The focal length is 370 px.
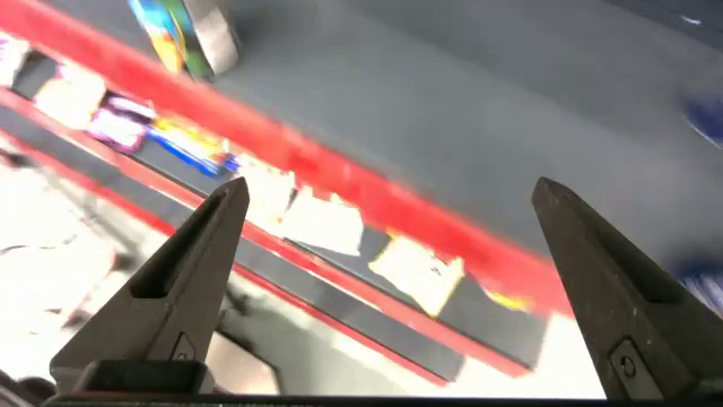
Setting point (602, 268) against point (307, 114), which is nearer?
point (602, 268)

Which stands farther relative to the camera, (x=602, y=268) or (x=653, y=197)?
(x=653, y=197)

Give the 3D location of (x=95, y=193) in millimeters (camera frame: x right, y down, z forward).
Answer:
(-805, -36, 1109)

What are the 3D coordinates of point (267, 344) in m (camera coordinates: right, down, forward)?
(-0.288, 0.414, 1.111)

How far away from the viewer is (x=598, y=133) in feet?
1.03

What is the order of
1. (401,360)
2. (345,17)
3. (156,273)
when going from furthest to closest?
1. (401,360)
2. (345,17)
3. (156,273)

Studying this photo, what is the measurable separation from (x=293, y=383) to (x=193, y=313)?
44.77 inches

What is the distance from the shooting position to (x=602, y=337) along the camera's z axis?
89mm

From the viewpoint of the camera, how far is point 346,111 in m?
0.30

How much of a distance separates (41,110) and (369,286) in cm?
73.5

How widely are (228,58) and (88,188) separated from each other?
108.5cm

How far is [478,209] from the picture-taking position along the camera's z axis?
27.3cm

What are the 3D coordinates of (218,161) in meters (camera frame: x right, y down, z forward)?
(-0.270, -0.083, 0.693)

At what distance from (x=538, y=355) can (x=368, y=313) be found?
19.69 inches

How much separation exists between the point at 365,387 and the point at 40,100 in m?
1.05

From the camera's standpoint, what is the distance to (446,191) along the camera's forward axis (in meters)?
0.28

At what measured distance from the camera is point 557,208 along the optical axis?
0.11 m

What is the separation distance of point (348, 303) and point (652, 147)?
86.6cm

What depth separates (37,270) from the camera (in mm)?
1106

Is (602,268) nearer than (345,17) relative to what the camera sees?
Yes

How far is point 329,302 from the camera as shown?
1.06 m

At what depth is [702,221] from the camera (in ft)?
0.95

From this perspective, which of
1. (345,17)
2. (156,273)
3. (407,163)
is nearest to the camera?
(156,273)
